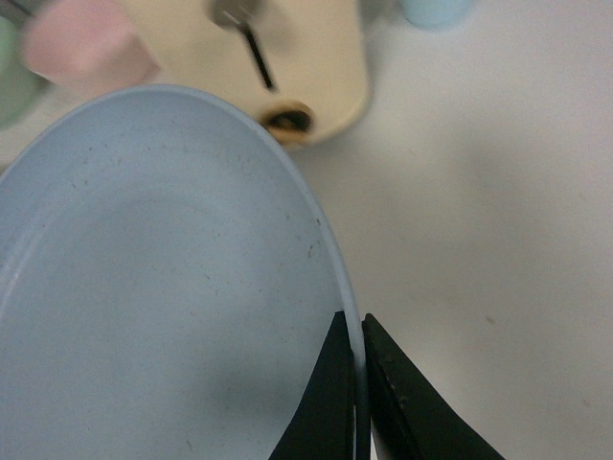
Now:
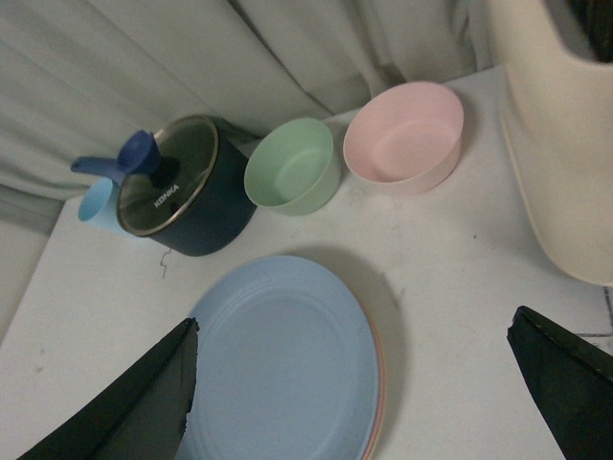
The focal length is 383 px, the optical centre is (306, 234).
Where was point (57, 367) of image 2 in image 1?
out of view
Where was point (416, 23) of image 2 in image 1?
out of view
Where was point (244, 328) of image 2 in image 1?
out of view
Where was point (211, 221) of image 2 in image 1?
out of view
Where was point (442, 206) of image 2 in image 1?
hidden
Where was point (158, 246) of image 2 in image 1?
out of view
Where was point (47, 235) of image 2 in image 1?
out of view
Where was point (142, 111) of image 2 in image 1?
out of view
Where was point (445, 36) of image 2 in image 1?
out of view
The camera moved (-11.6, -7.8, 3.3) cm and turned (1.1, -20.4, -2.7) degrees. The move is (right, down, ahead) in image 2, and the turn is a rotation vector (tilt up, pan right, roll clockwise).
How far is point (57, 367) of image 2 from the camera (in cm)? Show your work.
Match in image 1: out of view, so can't triangulate
Depth by eye ≈ 56.7 cm
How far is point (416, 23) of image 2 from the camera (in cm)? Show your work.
Match in image 1: out of view, so can't triangulate
Depth by eye ≈ 33.4 cm
